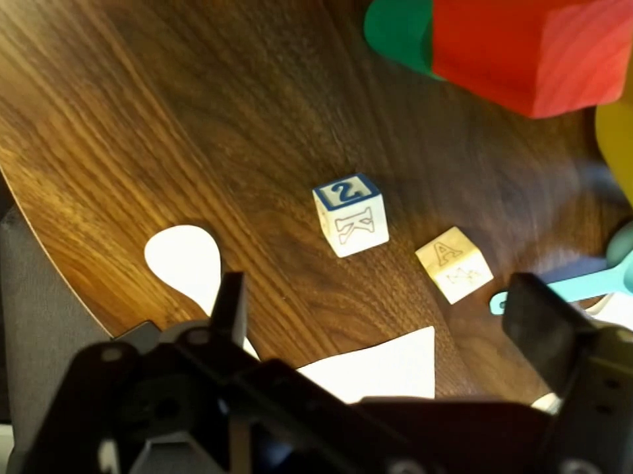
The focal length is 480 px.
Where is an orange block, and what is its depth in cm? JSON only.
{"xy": [533, 53], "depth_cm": 13.2}
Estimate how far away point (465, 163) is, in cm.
28.8
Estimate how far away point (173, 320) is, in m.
0.30
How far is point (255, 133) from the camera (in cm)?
24.9
